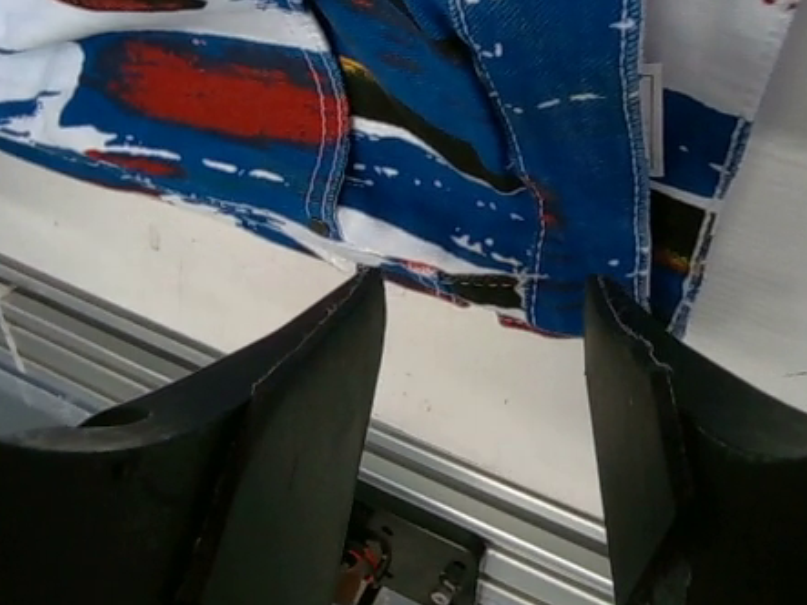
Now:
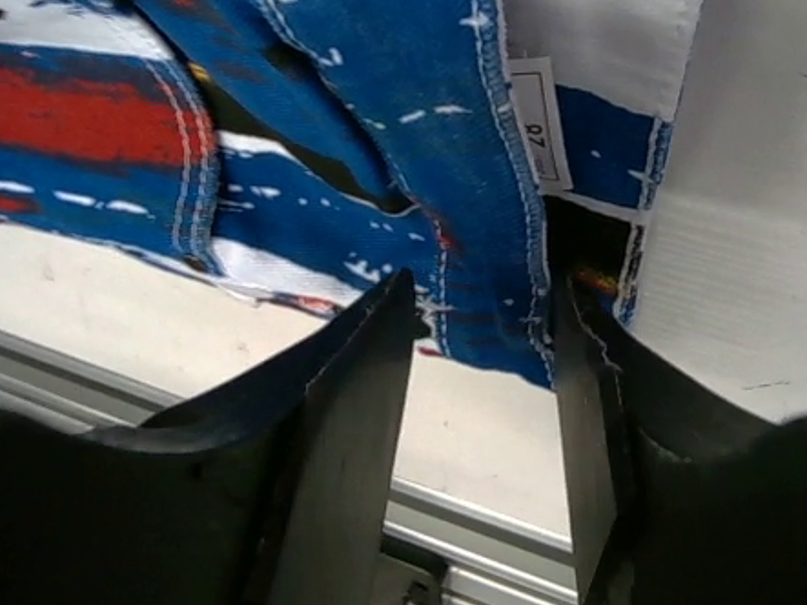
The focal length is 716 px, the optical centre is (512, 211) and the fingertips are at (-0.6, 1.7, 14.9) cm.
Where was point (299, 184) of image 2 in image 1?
[416, 167]
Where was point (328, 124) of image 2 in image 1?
[470, 109]
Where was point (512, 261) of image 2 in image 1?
[618, 226]
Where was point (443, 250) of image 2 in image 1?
[543, 227]
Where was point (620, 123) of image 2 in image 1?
[709, 121]
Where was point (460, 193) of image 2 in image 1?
[576, 171]
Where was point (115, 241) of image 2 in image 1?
[248, 205]
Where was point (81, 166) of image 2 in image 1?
[227, 139]
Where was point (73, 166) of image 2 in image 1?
[220, 139]
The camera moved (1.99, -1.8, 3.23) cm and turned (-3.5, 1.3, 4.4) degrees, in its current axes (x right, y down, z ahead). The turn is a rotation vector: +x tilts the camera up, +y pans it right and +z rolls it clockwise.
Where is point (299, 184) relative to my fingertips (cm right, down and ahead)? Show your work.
In image 1: (416, 167)
Lens distortion: small
Corrected for the turn = (416, 167) rotated by (3.5, -1.3, -4.4) degrees = (394, 131)
Shift in x = 394 - 299 = 95 px
Pixels from centre = 394 - 512 = -118 px
Depth = (focal length * move right - pixels from centre * move ahead) / shift = (716 * 1.99 - (-118) * 3.23) / 95 = (1424.84 - (-381.14)) / 95 = 1805.98 / 95 = 19.0 cm
Right of the camera = (x - centre x) * depth / focal length = (299 - 512) * 19.0 / 716 = -5.7 cm
Down from the camera = (y - centre y) * depth / focal length = (184 - 211) * 19.0 / 716 = -0.7 cm
From the fingertips = (right, down, depth) - fingertips = (-5.7, -0.7, 19.0) - (-0.6, 1.7, 14.9) = (-5.1, -2.4, 4.1) cm
Is that point where the fingertips would close? no
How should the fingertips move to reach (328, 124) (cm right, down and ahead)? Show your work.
In image 1: (470, 109)
Lens distortion: small
Corrected for the turn = (470, 109) rotated by (3.5, -1.3, -4.4) degrees = (444, 68)
Shift in x = 444 - 328 = 116 px
Pixels from centre = 444 - 512 = -68 px
Depth = (focal length * move right - pixels from centre * move ahead) / shift = (716 * 1.99 - (-68) * 3.23) / 116 = (1424.84 - (-219.64)) / 116 = 1644.48 / 116 = 14.2 cm
Right of the camera = (x - centre x) * depth / focal length = (328 - 512) * 14.2 / 716 = -3.6 cm
Down from the camera = (y - centre y) * depth / focal length = (124 - 211) * 14.2 / 716 = -1.7 cm
From the fingertips = (right, down, depth) - fingertips = (-3.6, -1.7, 14.2) - (-0.6, 1.7, 14.9) = (-3.0, -3.4, -0.7) cm
Is that point where the fingertips would close? no
